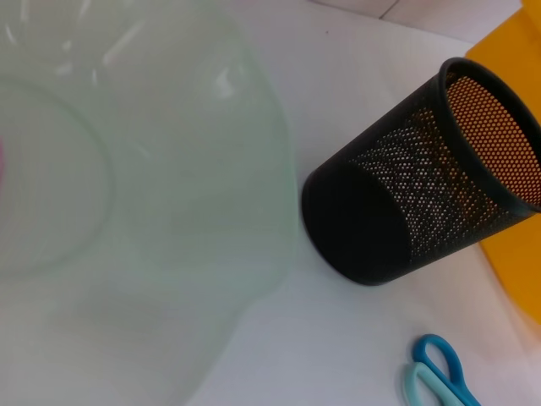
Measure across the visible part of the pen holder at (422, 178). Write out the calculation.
True span ~ 12.7 cm
Edges: (335, 268), (527, 108)
Apparent span = sqrt((527 - 335)**2 + (268 - 108)**2) = 250 px
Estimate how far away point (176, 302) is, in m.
0.221
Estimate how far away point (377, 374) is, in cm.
26.6
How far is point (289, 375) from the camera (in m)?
0.236
